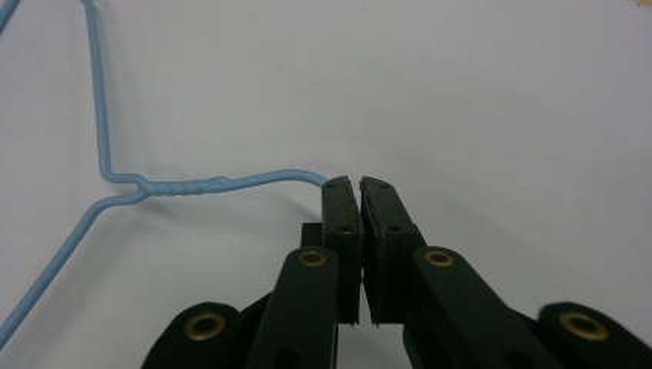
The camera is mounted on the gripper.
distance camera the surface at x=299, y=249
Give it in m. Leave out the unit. 0.075
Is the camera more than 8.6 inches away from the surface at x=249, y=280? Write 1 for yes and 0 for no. 0
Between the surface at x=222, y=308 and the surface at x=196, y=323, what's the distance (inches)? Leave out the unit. 0.2
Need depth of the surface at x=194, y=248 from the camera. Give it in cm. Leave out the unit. 13.2
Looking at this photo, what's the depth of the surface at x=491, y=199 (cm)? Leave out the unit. 14.3
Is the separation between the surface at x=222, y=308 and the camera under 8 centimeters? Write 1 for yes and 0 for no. 1
